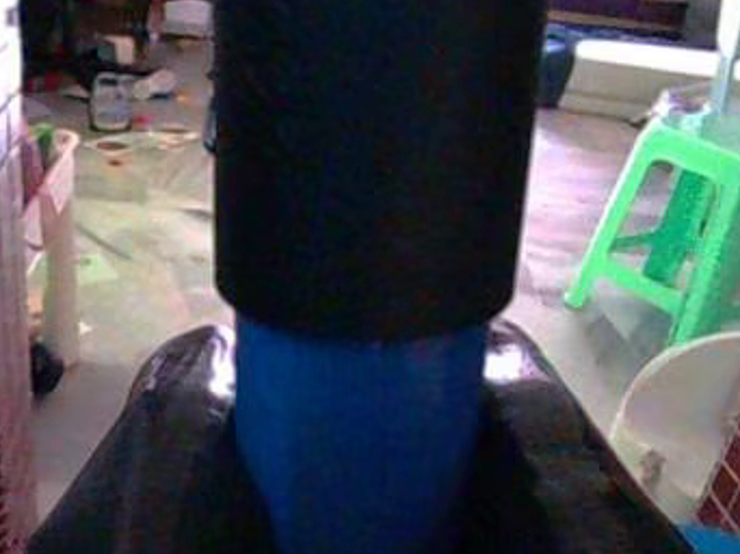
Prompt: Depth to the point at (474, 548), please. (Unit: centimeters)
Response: Estimated at 7.4 centimeters.

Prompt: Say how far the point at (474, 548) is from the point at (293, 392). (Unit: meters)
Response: They're about 0.024 meters apart.

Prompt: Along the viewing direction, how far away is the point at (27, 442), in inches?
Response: I'd say 38.1 inches.

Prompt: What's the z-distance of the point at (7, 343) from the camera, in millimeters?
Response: Somewhere near 832 millimeters.

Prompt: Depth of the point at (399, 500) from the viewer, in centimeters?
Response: Depth: 6.8 centimeters.

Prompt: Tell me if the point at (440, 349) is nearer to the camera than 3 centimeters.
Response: nope

